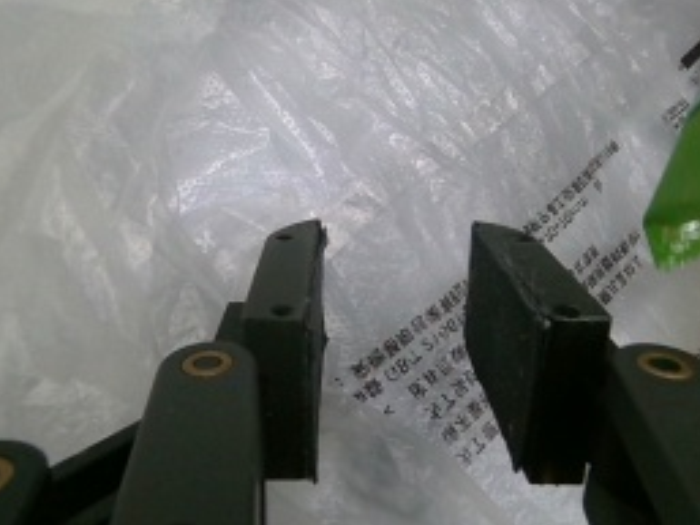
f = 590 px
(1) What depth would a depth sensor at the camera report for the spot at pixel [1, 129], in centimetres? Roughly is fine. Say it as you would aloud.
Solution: eleven centimetres
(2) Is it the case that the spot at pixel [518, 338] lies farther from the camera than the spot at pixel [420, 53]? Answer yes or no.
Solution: no
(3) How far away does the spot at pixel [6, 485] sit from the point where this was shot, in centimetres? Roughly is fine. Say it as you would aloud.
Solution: five centimetres
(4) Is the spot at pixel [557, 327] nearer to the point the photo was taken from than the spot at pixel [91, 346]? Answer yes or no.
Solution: yes
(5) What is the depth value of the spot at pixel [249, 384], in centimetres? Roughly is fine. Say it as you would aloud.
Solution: six centimetres
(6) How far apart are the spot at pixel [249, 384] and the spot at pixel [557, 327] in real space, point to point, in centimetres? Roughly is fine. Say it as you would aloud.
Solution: four centimetres
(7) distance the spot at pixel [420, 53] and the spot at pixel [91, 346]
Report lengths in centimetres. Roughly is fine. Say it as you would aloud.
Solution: ten centimetres
